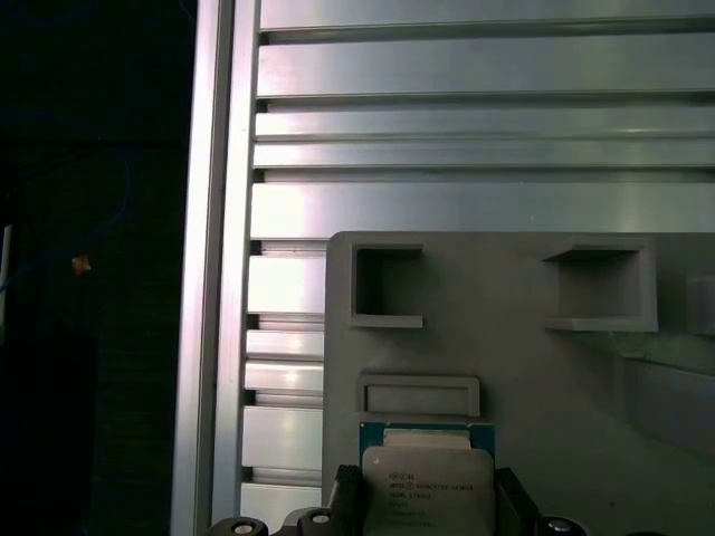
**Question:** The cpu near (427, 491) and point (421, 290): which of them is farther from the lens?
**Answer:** Point (421, 290) is farther.

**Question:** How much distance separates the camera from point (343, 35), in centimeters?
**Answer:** The depth is 24.3 centimeters.

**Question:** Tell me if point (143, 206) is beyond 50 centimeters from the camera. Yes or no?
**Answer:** Yes.

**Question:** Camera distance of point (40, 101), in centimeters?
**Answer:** Depth: 117.5 centimeters.

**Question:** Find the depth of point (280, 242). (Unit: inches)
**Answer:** Estimated at 9.3 inches.

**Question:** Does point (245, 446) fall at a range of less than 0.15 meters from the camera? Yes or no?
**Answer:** No.

